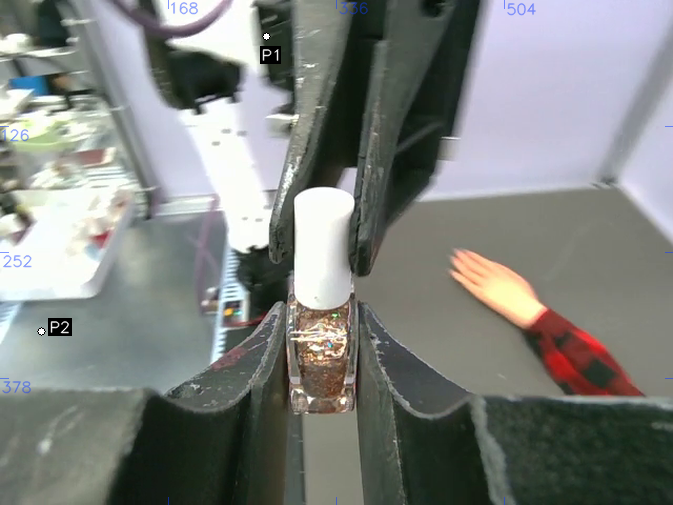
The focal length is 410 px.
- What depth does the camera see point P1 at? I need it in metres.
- 0.266 meters
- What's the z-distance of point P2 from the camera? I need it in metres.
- 0.650 meters
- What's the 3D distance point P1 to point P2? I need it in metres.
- 0.630 meters
